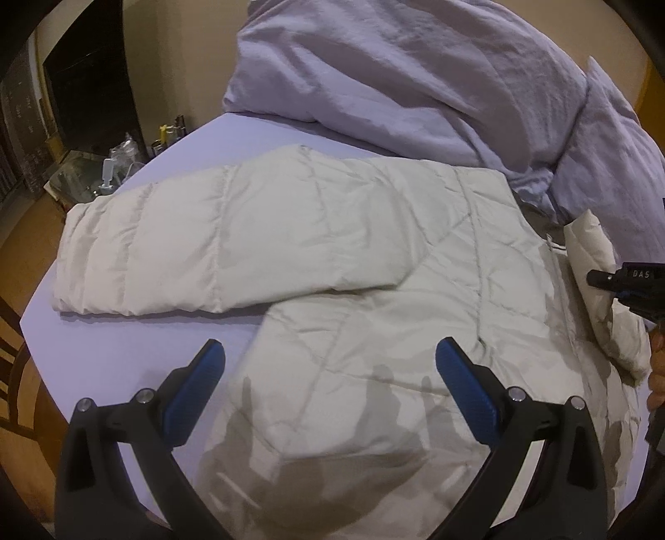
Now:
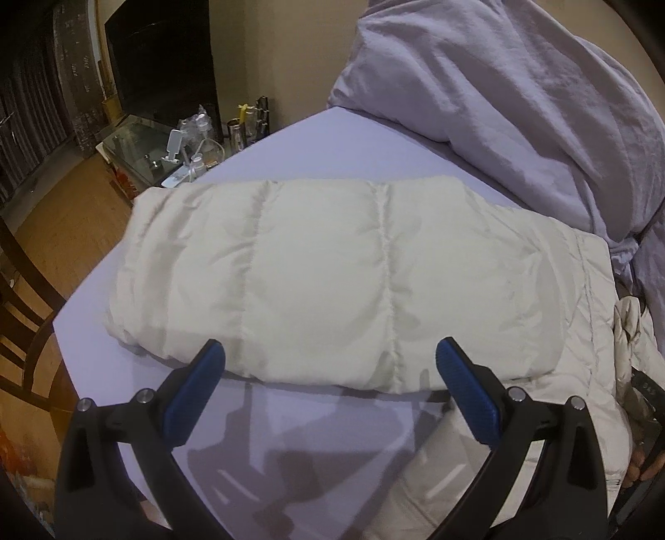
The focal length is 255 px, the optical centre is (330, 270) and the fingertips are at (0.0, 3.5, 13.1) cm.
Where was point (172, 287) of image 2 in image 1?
[88, 265]
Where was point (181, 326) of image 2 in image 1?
[91, 287]
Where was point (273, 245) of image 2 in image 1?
[147, 224]
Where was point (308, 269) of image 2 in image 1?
[165, 234]
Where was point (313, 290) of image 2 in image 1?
[166, 246]
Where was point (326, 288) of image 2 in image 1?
[174, 243]
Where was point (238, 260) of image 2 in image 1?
[125, 238]
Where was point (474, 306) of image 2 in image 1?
[279, 233]
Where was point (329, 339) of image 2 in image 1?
[171, 276]
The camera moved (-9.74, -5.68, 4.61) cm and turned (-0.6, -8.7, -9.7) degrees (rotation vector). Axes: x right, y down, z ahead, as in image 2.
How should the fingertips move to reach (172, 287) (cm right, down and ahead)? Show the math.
Match in image 1: (88, 265)
Lens distortion: too large to triangulate
Depth by eye ≈ 15.1 cm
Right of the camera ≈ -10.8 cm
Down from the camera ≈ 1.2 cm
Offset = (right, down, depth) - fingertips = (-10.8, 1.2, 15.1) - (0.0, 3.5, 13.1) = (-10.8, -2.3, 2.0) cm
Between the fingers? no
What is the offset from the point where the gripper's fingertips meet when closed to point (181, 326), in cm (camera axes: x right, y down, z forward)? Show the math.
Match in image 1: (91, 287)
Lens distortion: too large to triangulate
Depth by eye ≈ 14.0 cm
Right of the camera ≈ -9.6 cm
Down from the camera ≈ 3.6 cm
Offset = (right, down, depth) - fingertips = (-9.6, 3.6, 14.0) - (0.0, 3.5, 13.1) = (-9.6, 0.1, 0.9) cm
Between the fingers? no
